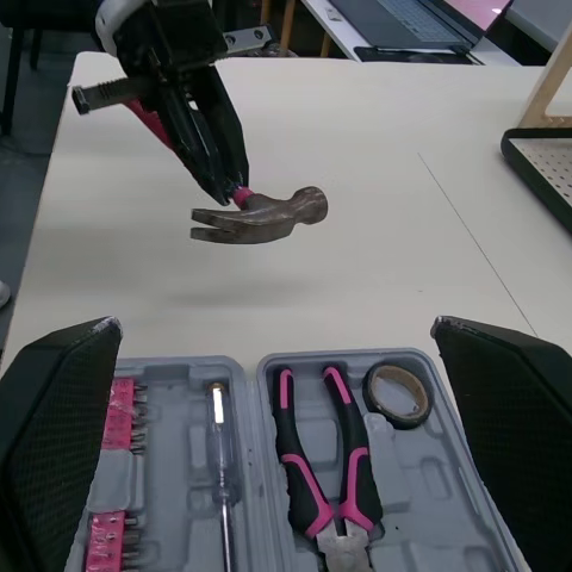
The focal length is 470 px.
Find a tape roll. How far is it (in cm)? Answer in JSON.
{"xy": [403, 420], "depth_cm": 28.2}
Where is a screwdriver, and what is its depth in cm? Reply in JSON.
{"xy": [221, 434], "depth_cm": 26.8}
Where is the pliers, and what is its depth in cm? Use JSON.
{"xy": [310, 511], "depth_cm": 23.8}
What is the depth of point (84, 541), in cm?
22.7
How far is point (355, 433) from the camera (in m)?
0.268
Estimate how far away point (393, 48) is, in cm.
96.4
